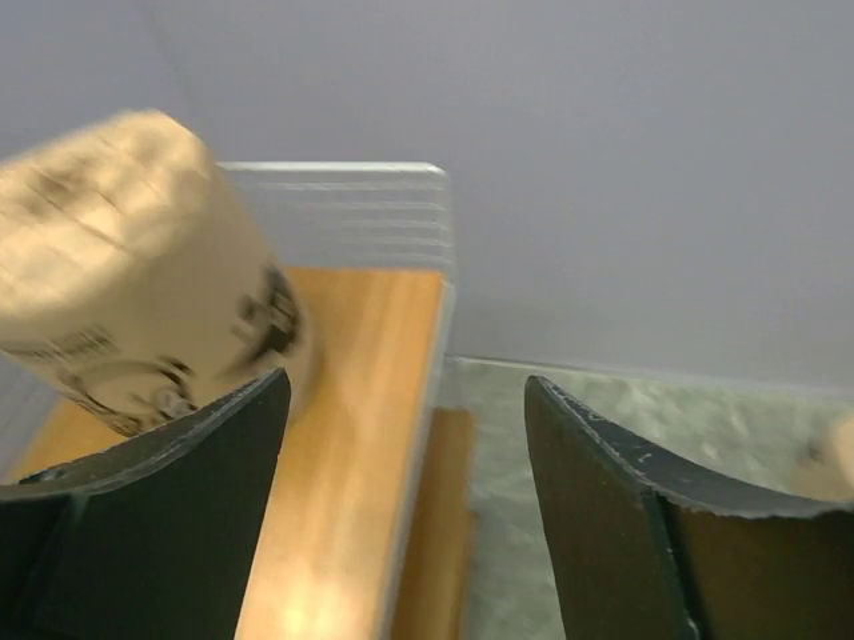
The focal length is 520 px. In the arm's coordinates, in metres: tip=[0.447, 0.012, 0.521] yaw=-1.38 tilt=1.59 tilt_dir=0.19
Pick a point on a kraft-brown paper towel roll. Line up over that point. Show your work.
Kraft-brown paper towel roll: pixel (150, 300)
Going straight down, the gripper lands at: (446, 601)
Offset right in the image ≈ -0.080 m
Offset up in the image ≈ 0.026 m
Image right, in the arm's axes = (cos(yaw), sin(yaw)) = (cos(-1.38), sin(-1.38)) = (0.190, -0.982)
Image up, in the arm's axes = (-sin(yaw), cos(yaw)) = (0.982, 0.190)
Move = offset right · image right + offset up · image up = -0.080 · (0.190, -0.982) + 0.026 · (0.982, 0.190) = (0.010, 0.084) m
New position = tip + move = (0.447, 0.012) + (0.010, 0.084) = (0.457, 0.096) m
Distance to move = √(0.010² + 0.084²) = 0.085 m
Lined up already (within 0.02 m)? 0.085 ≥ 0.02, so no
